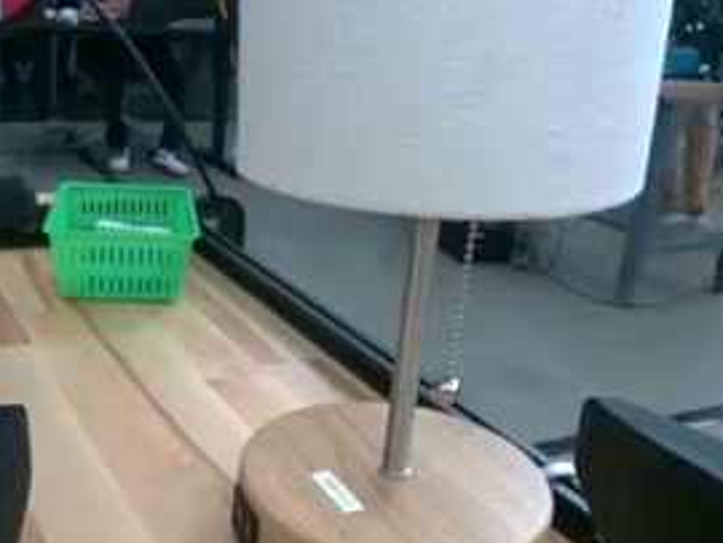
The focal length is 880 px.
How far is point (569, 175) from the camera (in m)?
0.277
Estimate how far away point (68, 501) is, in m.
0.413
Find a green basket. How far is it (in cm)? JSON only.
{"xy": [116, 266], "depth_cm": 64.5}
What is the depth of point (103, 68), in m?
4.739
